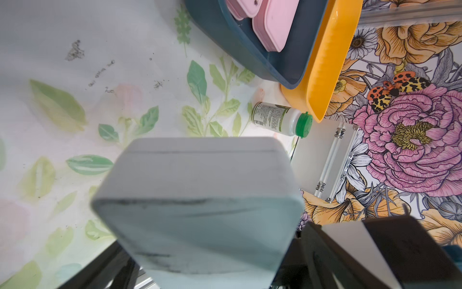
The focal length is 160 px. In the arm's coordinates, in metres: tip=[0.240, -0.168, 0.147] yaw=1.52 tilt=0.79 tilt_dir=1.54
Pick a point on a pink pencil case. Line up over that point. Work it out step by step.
Pink pencil case: pixel (272, 22)
Going straight down, the gripper lands at: (139, 146)
Error right in the image ≈ 0.210 m
Error up in the image ≈ 0.128 m
Image right, in the arm's axes = (cos(yaw), sin(yaw)) = (cos(1.52), sin(1.52)) = (0.051, 0.999)
Image up, in the arm's axes = (-sin(yaw), cos(yaw)) = (-0.999, 0.051)
Move = error right · image right + error up · image up = 0.210 · (0.051, 0.999) + 0.128 · (-0.999, 0.051) = (-0.117, 0.216) m
Target = tip + move = (0.240, -0.168) + (-0.117, 0.216) = (0.123, 0.048) m
Distance to move = √((-0.117)² + 0.216²) = 0.246 m
Lined up before the move (within 0.02 m)? 0.246 ≥ 0.02, so no
